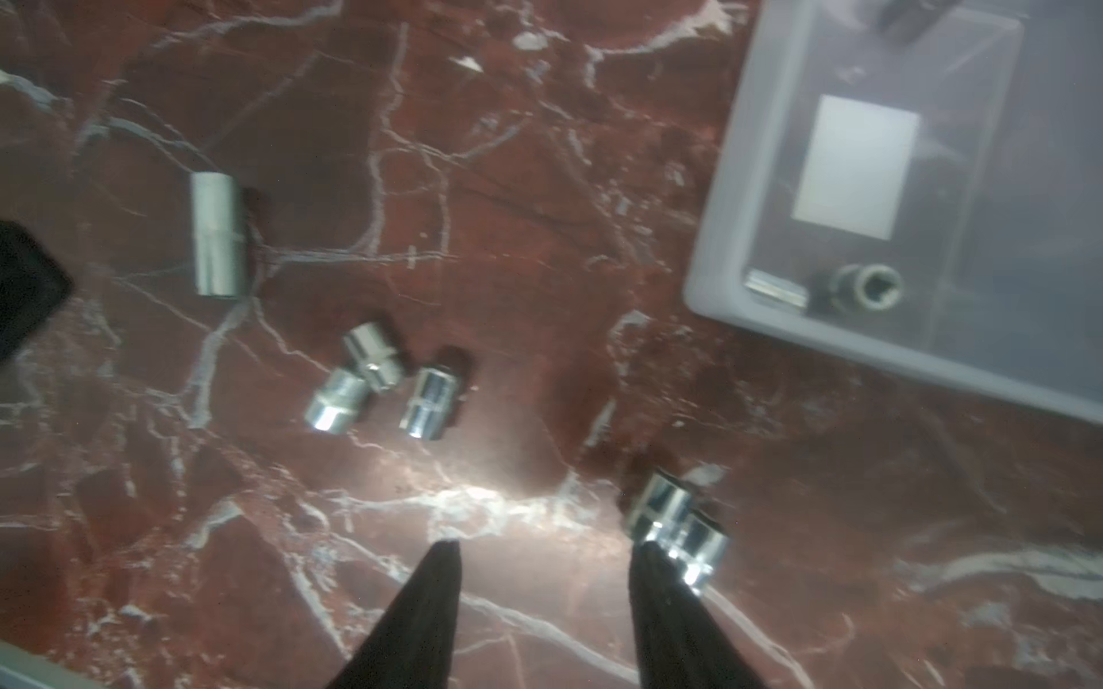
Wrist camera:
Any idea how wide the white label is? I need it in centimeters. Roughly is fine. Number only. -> 4
